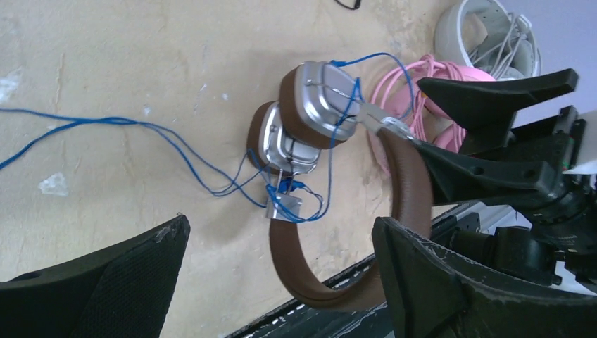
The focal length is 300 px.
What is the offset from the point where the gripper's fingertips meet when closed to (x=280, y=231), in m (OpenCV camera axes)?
(-0.012, 0.026, 0.113)

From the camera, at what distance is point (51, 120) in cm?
21.4

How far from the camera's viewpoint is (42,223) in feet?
0.698

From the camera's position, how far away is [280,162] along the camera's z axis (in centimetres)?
28.3

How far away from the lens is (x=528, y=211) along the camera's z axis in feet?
0.837

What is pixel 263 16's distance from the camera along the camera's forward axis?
31.1cm

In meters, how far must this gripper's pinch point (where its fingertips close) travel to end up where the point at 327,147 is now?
0.138

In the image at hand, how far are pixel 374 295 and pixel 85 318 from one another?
146 millimetres

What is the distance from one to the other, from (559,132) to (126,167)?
0.344 metres

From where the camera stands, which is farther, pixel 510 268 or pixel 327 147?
pixel 510 268

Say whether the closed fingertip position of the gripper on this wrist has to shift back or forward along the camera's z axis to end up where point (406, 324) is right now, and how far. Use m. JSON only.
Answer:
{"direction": "back", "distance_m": 0.035}

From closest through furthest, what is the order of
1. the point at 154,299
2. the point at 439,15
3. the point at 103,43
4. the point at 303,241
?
the point at 154,299
the point at 103,43
the point at 303,241
the point at 439,15

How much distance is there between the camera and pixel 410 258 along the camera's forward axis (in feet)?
0.363

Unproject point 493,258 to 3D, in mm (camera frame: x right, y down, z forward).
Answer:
(286, 129, 451)

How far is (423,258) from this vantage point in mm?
99

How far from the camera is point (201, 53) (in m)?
0.275

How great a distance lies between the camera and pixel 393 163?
0.181m

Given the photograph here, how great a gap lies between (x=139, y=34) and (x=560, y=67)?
0.738 m

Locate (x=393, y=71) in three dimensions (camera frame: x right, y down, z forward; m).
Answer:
(0.124, -0.137, 0.411)

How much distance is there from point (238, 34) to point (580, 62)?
25.75 inches

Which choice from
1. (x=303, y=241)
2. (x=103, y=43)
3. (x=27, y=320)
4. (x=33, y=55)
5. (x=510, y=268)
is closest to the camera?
(x=27, y=320)

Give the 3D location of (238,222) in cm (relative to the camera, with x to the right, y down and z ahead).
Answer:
(-6.5, 5.0, 30.2)

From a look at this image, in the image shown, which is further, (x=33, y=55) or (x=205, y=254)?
(x=205, y=254)

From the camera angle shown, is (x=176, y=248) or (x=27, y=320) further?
(x=176, y=248)

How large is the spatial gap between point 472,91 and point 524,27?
345 millimetres

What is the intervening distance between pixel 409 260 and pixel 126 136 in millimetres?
231

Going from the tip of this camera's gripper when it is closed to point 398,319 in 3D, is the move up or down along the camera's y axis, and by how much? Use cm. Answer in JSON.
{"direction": "down", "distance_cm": 3.5}
